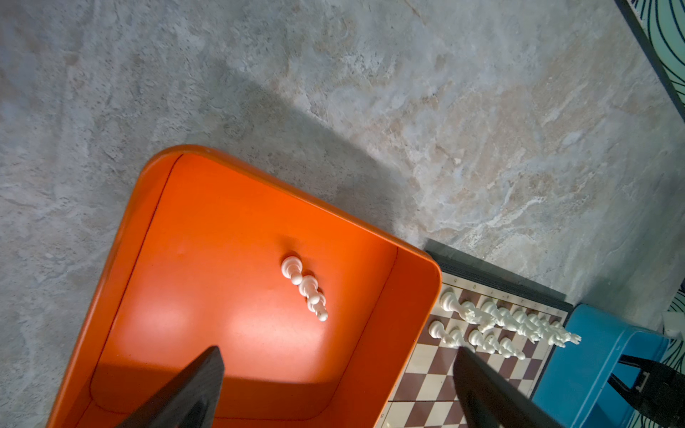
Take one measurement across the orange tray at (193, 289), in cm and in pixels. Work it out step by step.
Physical span: about 18.6 cm
Edges: (101, 277), (392, 387)
Span in pixels = sqrt((392 - 101)^2 + (387 - 277)^2) = 311 px
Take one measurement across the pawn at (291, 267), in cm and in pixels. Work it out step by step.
Physical span: about 2.1 cm
Edges: (291, 256), (292, 283)
Span in pixels = sqrt((292 - 291)^2 + (283 - 256)^2) = 27 px
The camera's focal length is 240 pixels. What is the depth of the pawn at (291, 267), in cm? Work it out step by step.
Depth = focal length * physical span / span in pixels = 240 * 2.1 / 27 = 18.7 cm
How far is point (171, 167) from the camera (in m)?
0.145
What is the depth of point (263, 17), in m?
0.147
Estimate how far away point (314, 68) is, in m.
0.164
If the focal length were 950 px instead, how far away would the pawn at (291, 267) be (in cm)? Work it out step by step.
Depth = focal length * physical span / span in pixels = 950 * 2.1 / 27 = 73.9 cm
